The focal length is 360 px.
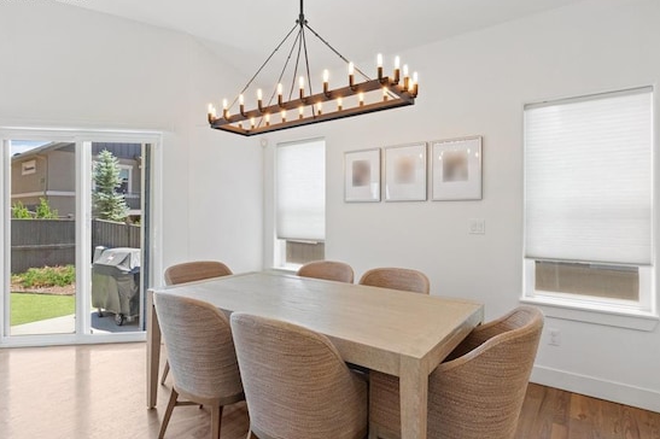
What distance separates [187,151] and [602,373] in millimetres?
4048

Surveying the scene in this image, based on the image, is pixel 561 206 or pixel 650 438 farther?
pixel 561 206

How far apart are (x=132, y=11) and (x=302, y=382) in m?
3.75

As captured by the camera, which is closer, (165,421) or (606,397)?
(165,421)

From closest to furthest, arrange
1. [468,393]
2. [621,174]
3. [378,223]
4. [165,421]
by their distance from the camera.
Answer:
[468,393] → [165,421] → [621,174] → [378,223]

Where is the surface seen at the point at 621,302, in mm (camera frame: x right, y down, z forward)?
(2064, 583, 2553)

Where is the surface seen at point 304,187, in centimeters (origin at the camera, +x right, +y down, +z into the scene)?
(-30, -37, 421)

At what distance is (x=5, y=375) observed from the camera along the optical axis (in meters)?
2.87

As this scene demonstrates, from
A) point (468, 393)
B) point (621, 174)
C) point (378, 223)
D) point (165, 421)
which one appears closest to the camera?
point (468, 393)

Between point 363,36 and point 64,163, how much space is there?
3146 mm

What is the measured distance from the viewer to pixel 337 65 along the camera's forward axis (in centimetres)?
381

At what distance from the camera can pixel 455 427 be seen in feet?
4.54

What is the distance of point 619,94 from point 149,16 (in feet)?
13.2

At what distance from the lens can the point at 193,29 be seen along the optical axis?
3.61 metres

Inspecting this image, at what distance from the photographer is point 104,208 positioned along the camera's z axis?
3632 millimetres

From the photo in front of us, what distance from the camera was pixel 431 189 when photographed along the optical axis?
10.6 feet

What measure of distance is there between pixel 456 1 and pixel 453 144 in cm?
109

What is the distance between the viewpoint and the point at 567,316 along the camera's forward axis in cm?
267

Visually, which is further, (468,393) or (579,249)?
(579,249)

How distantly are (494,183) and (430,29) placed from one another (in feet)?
4.69

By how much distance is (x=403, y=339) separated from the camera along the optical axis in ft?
4.80

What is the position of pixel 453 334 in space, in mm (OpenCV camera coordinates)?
(537, 503, 1580)

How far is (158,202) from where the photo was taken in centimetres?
372
